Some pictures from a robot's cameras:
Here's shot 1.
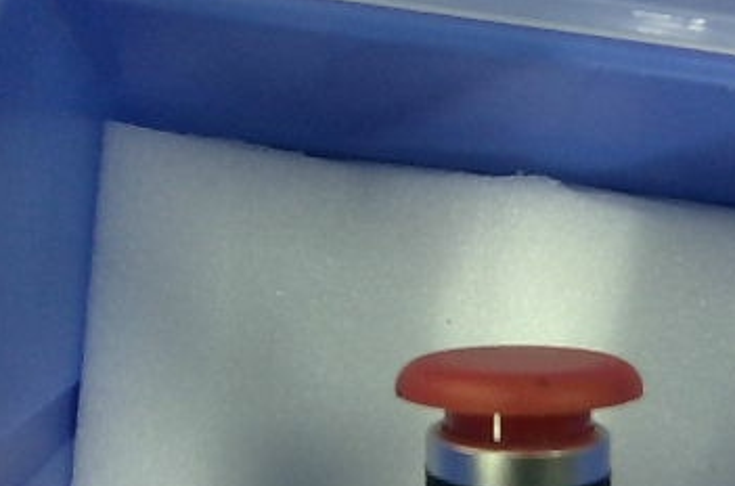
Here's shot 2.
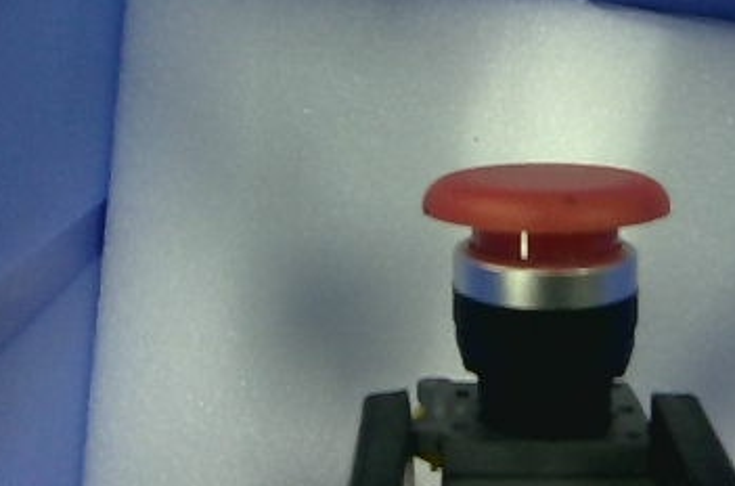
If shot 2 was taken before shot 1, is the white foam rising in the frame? no
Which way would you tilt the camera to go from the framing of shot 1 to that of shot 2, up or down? down
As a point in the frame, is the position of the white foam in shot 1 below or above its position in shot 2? below
